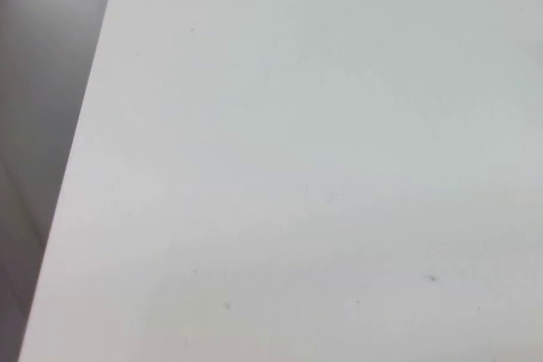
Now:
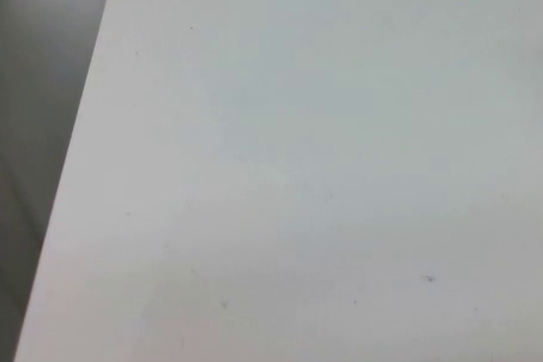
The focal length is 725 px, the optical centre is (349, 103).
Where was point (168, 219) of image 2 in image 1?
[169, 222]
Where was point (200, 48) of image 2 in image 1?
[201, 50]
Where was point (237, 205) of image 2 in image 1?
[239, 207]
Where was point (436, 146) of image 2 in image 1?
[438, 146]
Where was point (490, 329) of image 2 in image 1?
[493, 329]
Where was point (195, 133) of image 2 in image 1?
[197, 135]
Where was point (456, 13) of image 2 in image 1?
[456, 13]
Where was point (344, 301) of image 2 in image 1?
[346, 302]
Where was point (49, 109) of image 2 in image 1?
[51, 112]
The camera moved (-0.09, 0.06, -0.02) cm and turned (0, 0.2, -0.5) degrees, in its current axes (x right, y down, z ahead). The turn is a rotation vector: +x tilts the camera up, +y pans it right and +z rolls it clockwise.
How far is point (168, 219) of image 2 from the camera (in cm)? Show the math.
In image 1: (169, 222)
Lens distortion: small
Corrected for the turn = (169, 222) rotated by (0, -0.2, 0.5) degrees = (165, 221)
Disparity in x = 165 - 168 = -3 px, too small to triangulate
Depth by eye ≈ 31.1 cm
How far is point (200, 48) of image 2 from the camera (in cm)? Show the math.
In image 1: (201, 50)
Lens distortion: small
Corrected for the turn = (201, 50) rotated by (0, -0.2, 0.5) degrees = (199, 49)
Disparity in x = 199 - 200 = -1 px, too small to triangulate
Depth by eye ≈ 40.6 cm
